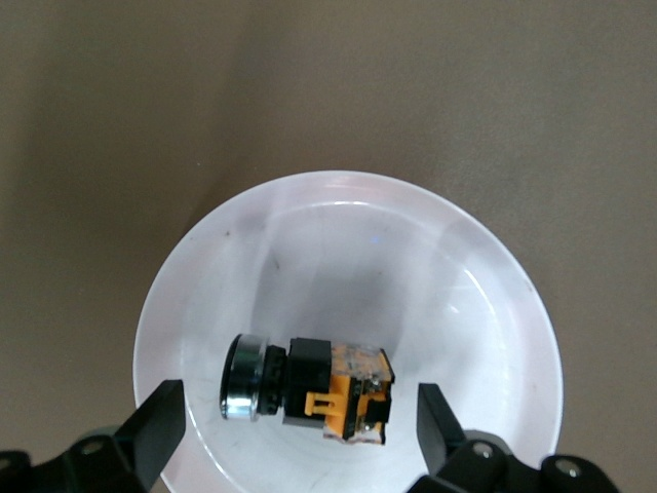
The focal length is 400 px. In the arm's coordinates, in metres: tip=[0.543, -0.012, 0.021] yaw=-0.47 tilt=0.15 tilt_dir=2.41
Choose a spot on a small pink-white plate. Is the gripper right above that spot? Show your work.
Small pink-white plate: at (462, 288)
Going straight down, the gripper lands at: (304, 392)
Gap right in the image ~ 0.066 m
Gap up in the image ~ 0.042 m
Image right, in the arm's axes = (cos(yaw), sin(yaw)) = (cos(-0.47), sin(-0.47)) = (0.892, -0.453)
Image up, in the arm's axes = (-sin(yaw), cos(yaw)) = (0.453, 0.892)
Move = gap right * image right + gap up * image up = 0.066 * (0.892, -0.453) + 0.042 * (0.453, 0.892) = (0.078, 0.008) m
Goal = tip + move = (0.543, -0.012) + (0.078, 0.008) = (0.621, -0.004) m
Length of the move = sqrt(0.078**2 + 0.008**2) = 0.078 m
Lined up (within 0.02 m)? 0.078 >= 0.02, so no
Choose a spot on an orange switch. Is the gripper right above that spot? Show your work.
Orange switch: at (308, 390)
Going straight down, the gripper lands at: (304, 392)
Gap right in the image ~ 0.003 m
Gap up in the image ~ 0.005 m
Image right, in the arm's axes = (cos(yaw), sin(yaw)) = (cos(-0.47), sin(-0.47)) = (0.892, -0.453)
Image up, in the arm's axes = (-sin(yaw), cos(yaw)) = (0.453, 0.892)
Move = gap right * image right + gap up * image up = 0.003 * (0.892, -0.453) + 0.005 * (0.453, 0.892) = (0.005, 0.003) m
Goal = tip + move = (0.543, -0.012) + (0.005, 0.003) = (0.548, -0.009) m
Length of the move = sqrt(0.005**2 + 0.003**2) = 0.006 m
Lined up (within 0.02 m)? 0.006 < 0.02, so yes
